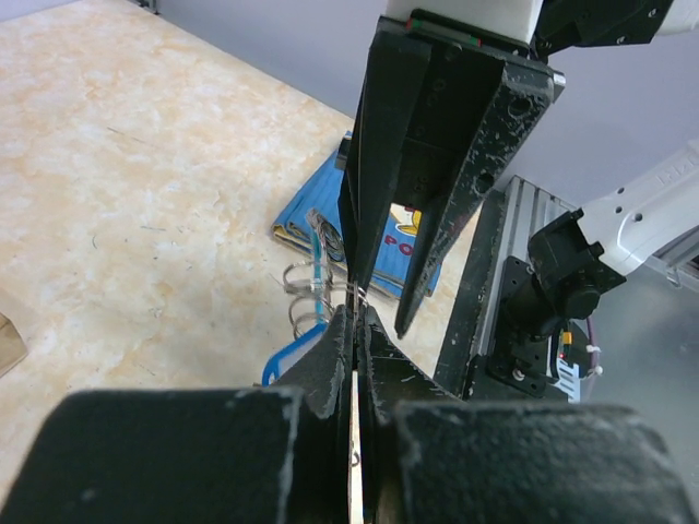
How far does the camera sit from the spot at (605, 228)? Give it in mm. It's about 385 mm away.
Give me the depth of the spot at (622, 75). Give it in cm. Approximately 58.6 cm.
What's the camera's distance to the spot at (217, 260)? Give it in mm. 444 mm, roughly.
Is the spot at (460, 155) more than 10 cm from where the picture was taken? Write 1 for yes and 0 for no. 1
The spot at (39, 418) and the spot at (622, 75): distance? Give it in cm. Somewhere around 76.1 cm.
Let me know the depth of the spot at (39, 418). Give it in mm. It's 311 mm away.
